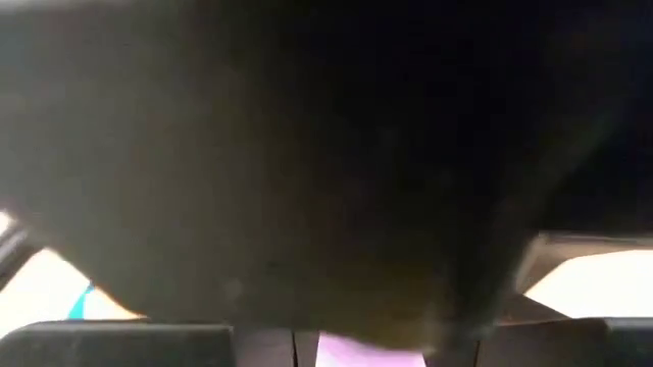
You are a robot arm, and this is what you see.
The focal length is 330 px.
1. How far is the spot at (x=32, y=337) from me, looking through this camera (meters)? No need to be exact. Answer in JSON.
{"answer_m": 0.04}
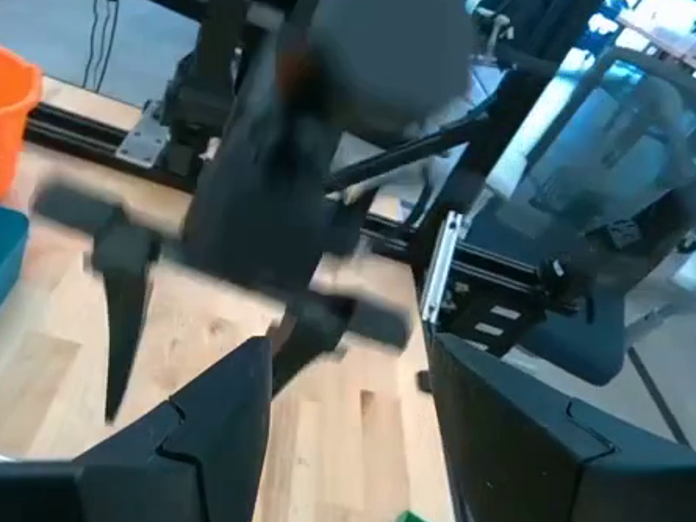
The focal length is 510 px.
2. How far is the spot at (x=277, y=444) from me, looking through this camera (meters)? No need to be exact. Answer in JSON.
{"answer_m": 0.45}
